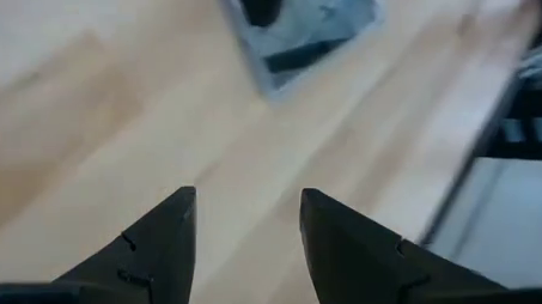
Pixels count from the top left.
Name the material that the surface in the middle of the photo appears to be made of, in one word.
Wood

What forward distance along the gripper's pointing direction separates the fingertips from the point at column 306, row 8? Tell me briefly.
About 6.4 inches, forward only.

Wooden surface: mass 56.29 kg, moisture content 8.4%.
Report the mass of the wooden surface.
The wooden surface has a mass of 56.29 kg.

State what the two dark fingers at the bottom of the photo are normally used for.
Gripping and picking up objects

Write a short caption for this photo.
A blurry view past two dark gripper fingers shows a pale wooden surface with a grey, tray-like object near the top.

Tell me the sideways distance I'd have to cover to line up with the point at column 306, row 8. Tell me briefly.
I'd say 1.9 inches to the right.

